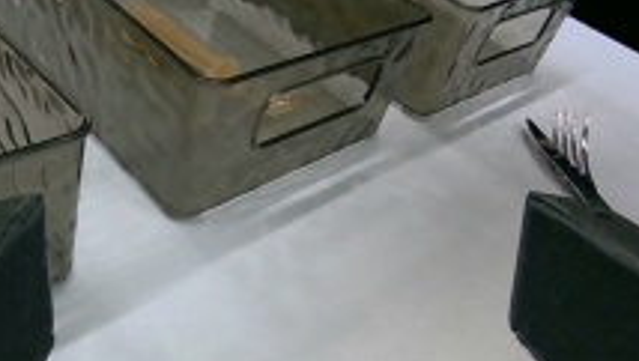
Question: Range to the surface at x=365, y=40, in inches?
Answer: approx. 11.8 inches

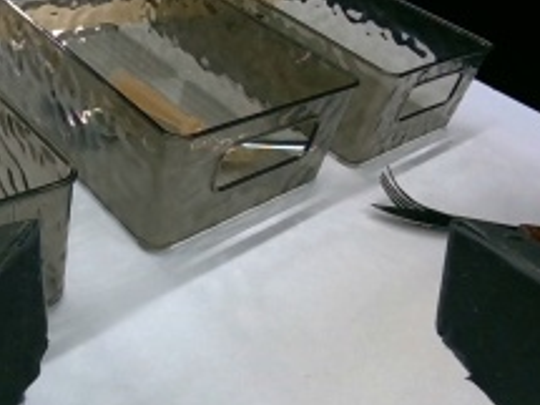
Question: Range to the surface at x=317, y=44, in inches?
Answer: approx. 15.5 inches

